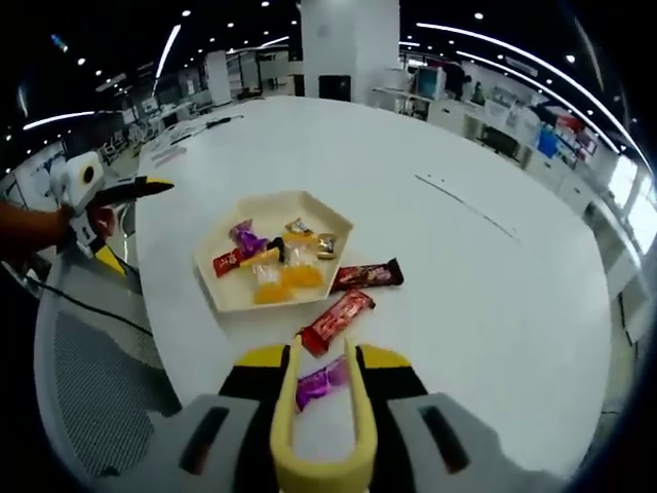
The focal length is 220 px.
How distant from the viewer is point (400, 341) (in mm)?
210

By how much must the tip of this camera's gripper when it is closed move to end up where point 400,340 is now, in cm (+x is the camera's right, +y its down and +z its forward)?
(7.3, 4.2, 8.4)

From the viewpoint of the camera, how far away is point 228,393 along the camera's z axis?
0.192ft

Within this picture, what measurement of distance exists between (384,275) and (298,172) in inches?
12.40

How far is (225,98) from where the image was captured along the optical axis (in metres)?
4.378

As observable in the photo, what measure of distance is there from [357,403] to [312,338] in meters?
0.147

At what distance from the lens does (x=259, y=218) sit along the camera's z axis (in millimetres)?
339

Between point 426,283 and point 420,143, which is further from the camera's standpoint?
point 420,143

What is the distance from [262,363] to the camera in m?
0.083

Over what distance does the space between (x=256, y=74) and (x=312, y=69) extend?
3.270 meters

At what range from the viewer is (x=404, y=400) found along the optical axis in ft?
0.203

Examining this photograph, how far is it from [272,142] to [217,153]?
7.29 inches

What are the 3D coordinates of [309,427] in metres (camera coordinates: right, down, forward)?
(-0.014, 0.166, 0.154)

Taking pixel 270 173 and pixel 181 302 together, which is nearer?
pixel 181 302

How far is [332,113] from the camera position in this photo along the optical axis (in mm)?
849

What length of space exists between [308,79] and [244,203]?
3334 mm

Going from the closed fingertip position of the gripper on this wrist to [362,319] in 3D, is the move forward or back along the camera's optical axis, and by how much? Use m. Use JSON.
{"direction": "forward", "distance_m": 0.103}

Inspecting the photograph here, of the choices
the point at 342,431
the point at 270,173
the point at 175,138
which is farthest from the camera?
the point at 175,138

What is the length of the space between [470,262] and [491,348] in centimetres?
13.9

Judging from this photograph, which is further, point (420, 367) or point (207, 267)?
point (207, 267)

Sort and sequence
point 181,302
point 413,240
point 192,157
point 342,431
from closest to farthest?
point 342,431 → point 181,302 → point 413,240 → point 192,157

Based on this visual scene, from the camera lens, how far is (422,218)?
343 millimetres

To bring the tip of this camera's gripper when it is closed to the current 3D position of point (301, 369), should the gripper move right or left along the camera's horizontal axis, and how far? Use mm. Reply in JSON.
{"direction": "left", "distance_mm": 34}

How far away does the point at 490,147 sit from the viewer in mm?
2076

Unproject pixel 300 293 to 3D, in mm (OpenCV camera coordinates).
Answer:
(-28, 48, 246)

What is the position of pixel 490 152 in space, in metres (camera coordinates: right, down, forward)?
(0.704, -0.421, 0.640)

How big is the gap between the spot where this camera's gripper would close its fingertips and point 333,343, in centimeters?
9.6
